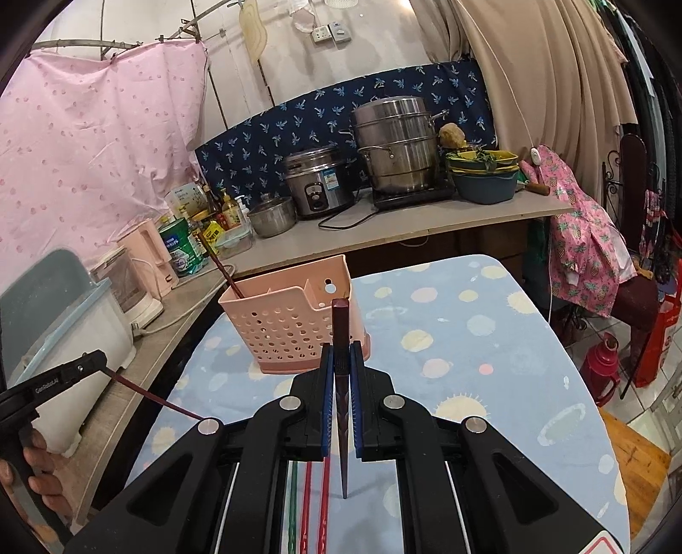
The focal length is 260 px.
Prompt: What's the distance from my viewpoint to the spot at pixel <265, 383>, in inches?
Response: about 15.4 in

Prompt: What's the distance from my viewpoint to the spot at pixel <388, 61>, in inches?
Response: about 35.8 in

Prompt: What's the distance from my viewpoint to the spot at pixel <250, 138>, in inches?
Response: about 42.1 in

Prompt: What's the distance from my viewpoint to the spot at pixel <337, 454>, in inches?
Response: about 10.2 in

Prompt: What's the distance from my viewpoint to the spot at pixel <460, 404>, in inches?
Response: about 10.5 in

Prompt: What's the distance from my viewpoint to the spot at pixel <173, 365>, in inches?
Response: about 20.4 in

